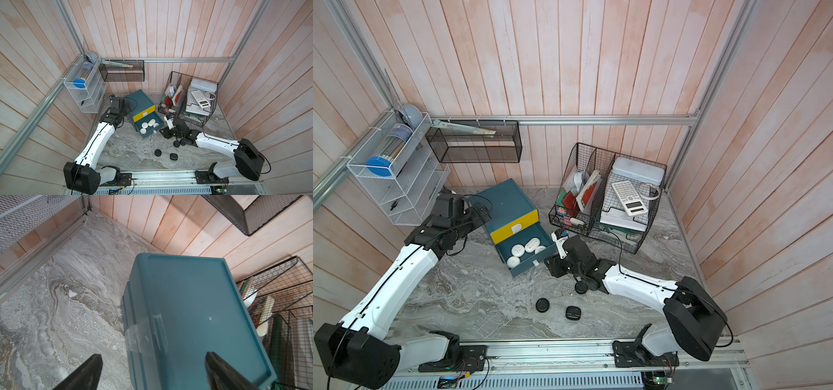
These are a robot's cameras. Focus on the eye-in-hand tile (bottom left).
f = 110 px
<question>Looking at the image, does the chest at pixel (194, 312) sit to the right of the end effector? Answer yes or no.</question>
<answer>Yes</answer>
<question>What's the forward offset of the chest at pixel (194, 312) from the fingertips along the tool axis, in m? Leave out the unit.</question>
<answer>0.060</answer>
